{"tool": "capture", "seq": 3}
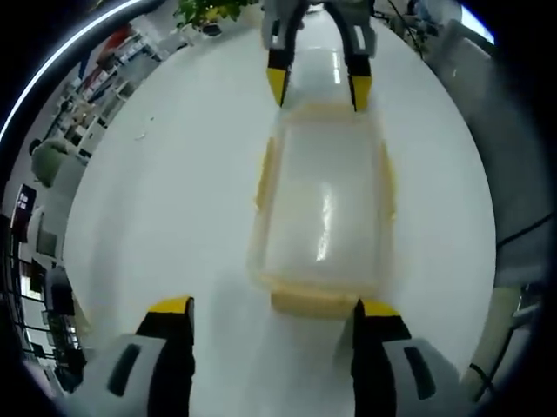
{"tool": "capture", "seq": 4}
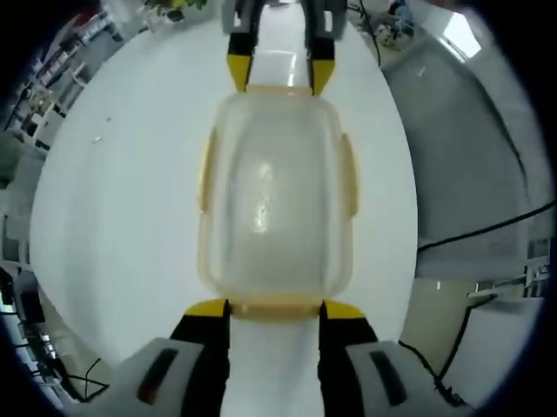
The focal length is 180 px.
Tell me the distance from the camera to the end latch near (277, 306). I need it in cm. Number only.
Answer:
11.0
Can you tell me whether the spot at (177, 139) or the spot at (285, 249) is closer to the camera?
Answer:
spot at (285, 249)
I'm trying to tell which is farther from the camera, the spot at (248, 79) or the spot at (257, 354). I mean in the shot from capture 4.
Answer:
spot at (257, 354)
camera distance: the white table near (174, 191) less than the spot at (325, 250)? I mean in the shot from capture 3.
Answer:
No.
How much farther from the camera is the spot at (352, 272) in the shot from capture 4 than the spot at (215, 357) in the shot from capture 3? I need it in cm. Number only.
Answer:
5.6
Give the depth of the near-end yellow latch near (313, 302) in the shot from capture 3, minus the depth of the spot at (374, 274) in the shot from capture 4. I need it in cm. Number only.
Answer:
-5.7
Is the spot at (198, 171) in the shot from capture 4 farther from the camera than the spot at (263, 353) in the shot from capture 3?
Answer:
Yes.
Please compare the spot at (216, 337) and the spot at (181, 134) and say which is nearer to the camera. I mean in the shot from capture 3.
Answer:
spot at (216, 337)
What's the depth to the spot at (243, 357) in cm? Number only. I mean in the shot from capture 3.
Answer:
12.4
